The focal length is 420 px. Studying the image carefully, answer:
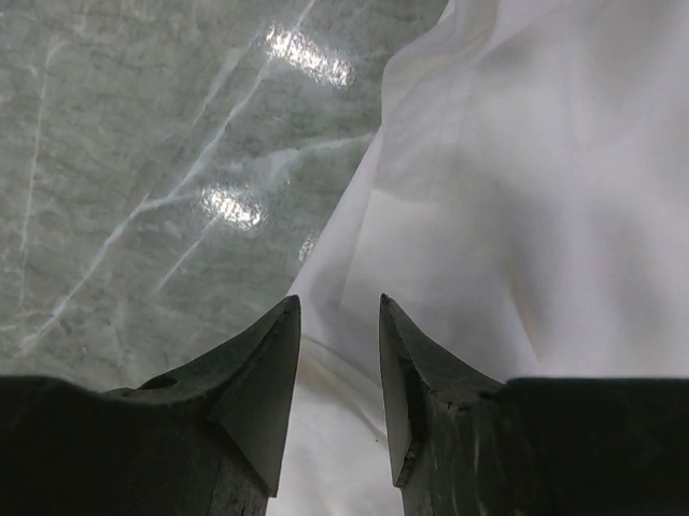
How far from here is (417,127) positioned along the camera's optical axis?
14.9 cm

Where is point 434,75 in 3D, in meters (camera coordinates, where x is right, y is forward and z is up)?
(0.028, 0.146, 0.062)

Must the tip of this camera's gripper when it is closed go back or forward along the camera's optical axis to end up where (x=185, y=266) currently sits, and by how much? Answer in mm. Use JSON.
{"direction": "forward", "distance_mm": 33}

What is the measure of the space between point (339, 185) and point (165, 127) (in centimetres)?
7.7

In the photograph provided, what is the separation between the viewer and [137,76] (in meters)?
0.17

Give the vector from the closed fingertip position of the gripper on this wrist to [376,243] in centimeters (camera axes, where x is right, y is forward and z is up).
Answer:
(1.4, 0.8, 2.3)

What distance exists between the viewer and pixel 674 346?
0.462 ft

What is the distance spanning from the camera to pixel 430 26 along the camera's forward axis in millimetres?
145

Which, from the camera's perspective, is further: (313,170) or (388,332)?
(313,170)

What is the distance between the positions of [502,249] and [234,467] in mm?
111

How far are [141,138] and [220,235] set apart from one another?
0.173 ft

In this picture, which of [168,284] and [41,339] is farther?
[41,339]

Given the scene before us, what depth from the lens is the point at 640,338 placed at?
5.60 inches

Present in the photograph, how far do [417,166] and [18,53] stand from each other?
0.584 ft

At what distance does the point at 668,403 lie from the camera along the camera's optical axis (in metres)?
0.03

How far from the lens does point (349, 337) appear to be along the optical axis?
0.17 metres

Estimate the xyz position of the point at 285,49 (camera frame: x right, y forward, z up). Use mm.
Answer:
(-25, 157, 77)

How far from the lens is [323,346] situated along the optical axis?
16.9 centimetres

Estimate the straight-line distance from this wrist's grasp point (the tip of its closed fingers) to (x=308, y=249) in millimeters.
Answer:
31

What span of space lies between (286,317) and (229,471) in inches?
2.26

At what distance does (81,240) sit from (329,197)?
0.391 ft

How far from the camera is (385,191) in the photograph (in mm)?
154

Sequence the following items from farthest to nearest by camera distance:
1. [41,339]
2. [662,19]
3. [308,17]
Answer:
[41,339] → [308,17] → [662,19]

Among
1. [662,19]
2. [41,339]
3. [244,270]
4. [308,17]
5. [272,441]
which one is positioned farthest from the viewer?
[41,339]

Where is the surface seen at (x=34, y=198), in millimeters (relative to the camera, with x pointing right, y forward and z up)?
(-146, 192, 26)

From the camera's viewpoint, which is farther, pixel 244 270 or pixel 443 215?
pixel 244 270

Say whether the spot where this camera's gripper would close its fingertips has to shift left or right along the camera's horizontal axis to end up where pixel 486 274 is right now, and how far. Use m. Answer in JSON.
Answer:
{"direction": "right", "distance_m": 0.052}
